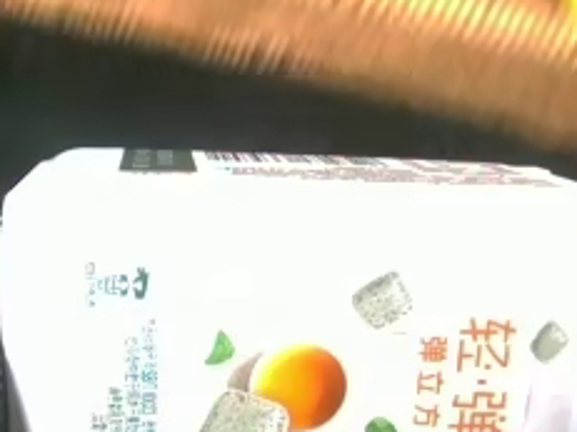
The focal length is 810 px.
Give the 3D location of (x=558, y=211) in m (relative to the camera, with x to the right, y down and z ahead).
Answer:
(0.032, 0.000, 0.098)

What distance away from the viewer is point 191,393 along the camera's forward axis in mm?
93

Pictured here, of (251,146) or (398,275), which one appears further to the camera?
(251,146)

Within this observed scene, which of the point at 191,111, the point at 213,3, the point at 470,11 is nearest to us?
the point at 470,11

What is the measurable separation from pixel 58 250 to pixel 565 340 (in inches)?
2.39

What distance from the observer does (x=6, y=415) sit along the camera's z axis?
0.093 meters

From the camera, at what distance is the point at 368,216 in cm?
9.3

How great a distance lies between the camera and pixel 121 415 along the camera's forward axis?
9.2 cm

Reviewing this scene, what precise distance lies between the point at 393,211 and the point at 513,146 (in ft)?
0.566

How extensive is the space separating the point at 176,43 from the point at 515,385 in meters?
0.165

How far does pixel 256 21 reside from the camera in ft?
0.708

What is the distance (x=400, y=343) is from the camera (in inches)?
3.75

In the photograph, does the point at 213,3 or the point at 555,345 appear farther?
the point at 213,3

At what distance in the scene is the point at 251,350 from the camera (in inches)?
3.65

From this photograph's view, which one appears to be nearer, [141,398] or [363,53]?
[141,398]

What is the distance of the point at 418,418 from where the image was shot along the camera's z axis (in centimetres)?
9.7

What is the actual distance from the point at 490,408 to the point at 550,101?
15.2 cm

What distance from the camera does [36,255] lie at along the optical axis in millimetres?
89

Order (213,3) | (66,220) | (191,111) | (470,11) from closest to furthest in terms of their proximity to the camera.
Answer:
(66,220)
(470,11)
(213,3)
(191,111)

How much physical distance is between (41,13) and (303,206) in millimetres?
163

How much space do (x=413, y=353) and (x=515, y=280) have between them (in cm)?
1.5

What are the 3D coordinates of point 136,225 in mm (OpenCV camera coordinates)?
(-17, 1, 89)

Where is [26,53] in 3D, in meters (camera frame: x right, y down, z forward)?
(-0.073, -0.045, 0.227)
